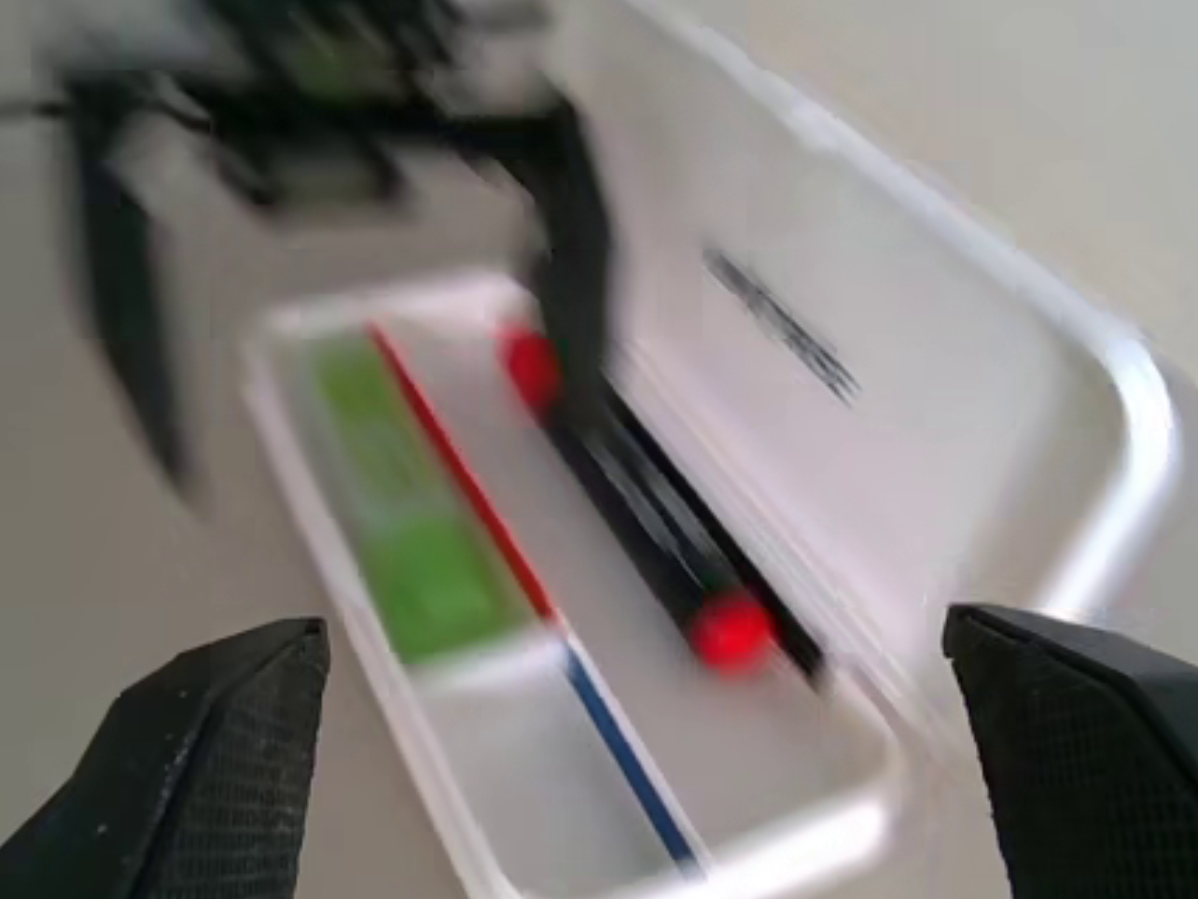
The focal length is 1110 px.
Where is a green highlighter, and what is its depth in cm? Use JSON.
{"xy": [446, 592], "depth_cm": 25.0}
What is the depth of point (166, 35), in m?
0.202
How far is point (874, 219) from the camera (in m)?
0.201
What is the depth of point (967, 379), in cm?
19.0
